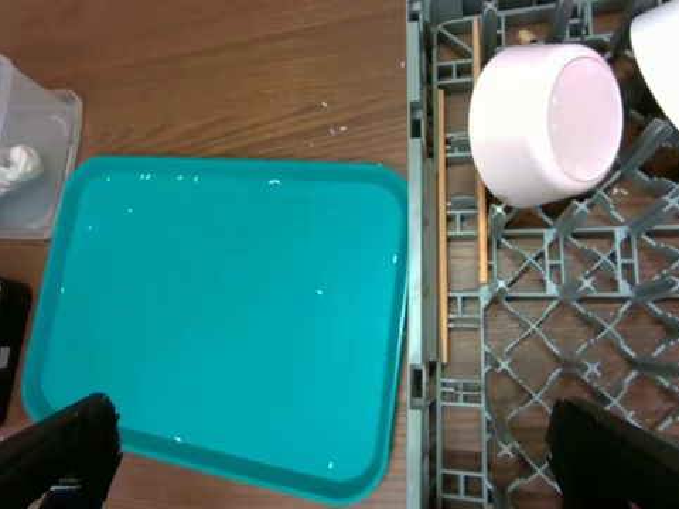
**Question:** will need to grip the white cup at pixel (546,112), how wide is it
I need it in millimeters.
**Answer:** 109 millimeters

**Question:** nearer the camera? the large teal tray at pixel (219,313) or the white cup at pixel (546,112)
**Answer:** the white cup

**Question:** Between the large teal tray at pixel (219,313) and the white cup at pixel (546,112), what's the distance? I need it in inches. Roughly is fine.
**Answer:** 13 inches

